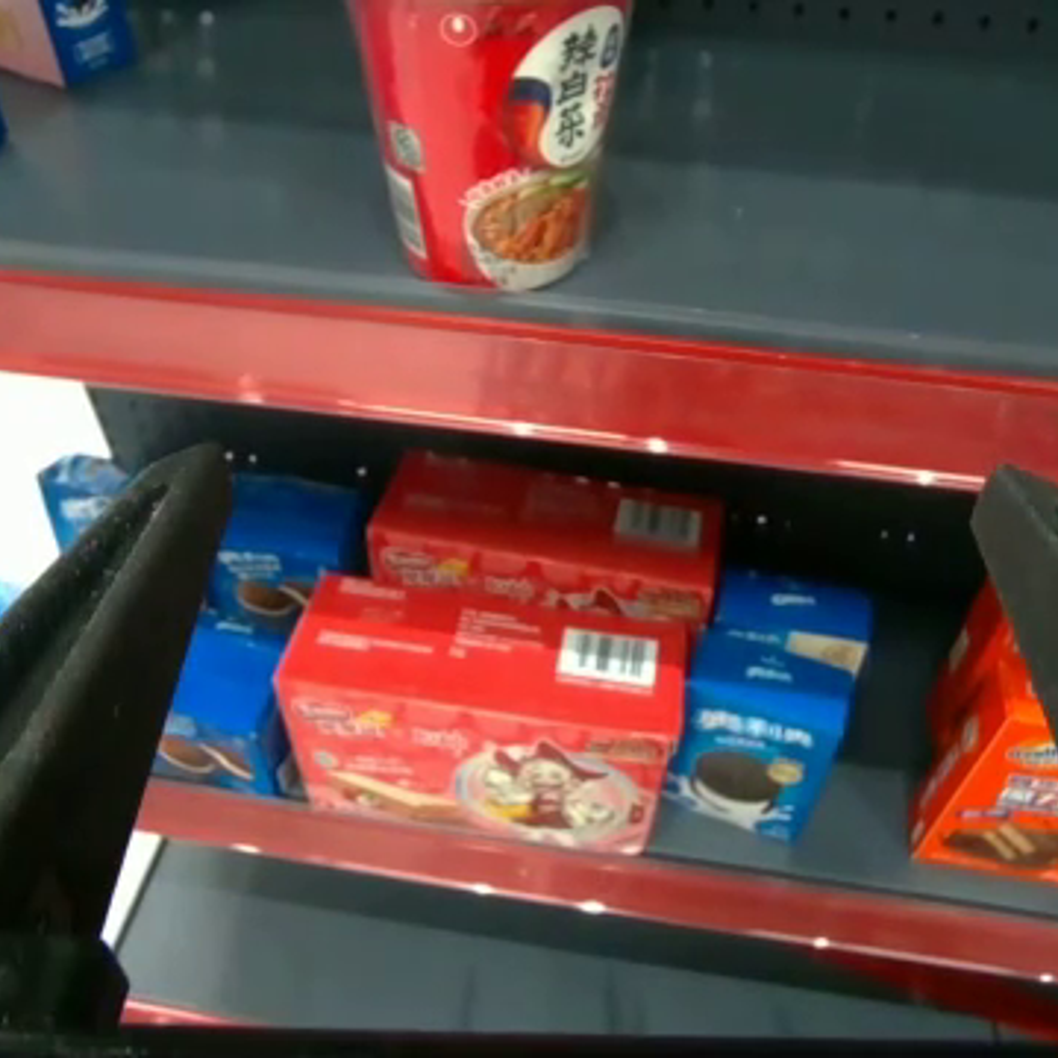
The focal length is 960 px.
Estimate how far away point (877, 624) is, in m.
0.79
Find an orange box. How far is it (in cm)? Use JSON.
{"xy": [1000, 824], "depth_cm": 60.5}
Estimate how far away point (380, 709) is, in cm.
57.1
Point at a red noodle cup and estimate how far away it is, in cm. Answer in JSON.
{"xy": [489, 72], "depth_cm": 27.9}
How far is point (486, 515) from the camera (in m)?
0.65
